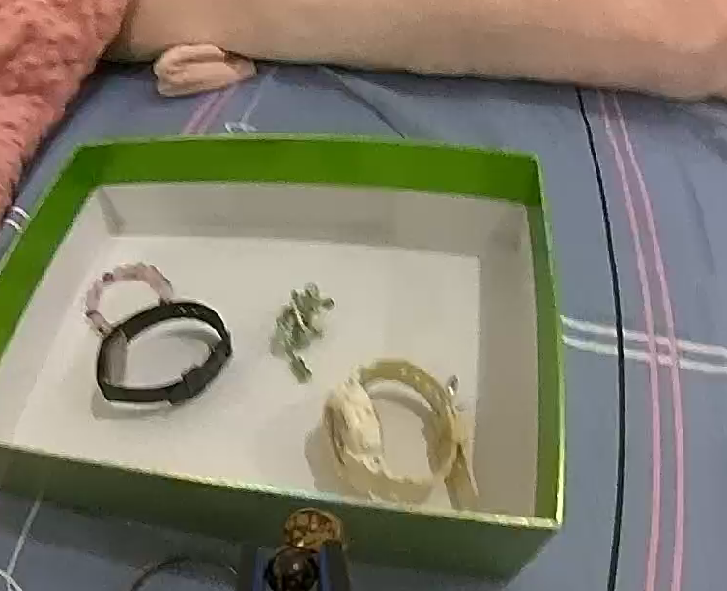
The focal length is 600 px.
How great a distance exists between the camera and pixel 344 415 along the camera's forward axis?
0.248 metres

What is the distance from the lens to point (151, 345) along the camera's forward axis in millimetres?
326

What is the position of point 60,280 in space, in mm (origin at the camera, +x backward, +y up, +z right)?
(-332, 15, -183)

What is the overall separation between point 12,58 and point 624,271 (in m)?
0.499

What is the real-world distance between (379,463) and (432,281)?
5.40 inches

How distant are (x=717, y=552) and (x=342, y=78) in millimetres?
447

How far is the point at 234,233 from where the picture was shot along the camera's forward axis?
1.249 ft

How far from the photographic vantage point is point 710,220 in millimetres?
396

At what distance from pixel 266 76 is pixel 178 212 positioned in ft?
0.682

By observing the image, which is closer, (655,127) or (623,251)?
(623,251)

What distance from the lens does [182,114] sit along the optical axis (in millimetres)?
490

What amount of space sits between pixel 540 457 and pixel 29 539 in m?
0.251

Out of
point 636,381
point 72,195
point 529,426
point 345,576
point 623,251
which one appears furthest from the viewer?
point 623,251

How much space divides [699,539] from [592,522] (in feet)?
0.203

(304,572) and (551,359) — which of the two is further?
(551,359)

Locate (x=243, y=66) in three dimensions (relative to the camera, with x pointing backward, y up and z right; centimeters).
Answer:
(-52.0, 21.7, -10.5)

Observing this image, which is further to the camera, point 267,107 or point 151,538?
point 267,107

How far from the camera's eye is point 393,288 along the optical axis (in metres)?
0.348

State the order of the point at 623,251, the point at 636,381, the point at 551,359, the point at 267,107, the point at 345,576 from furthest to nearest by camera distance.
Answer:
the point at 267,107, the point at 623,251, the point at 636,381, the point at 551,359, the point at 345,576

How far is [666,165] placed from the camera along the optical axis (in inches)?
17.18

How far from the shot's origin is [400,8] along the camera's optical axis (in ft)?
1.461

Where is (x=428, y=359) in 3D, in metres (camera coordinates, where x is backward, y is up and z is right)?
(-0.316, -0.033, 0.035)

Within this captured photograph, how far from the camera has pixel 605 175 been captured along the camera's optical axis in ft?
1.389
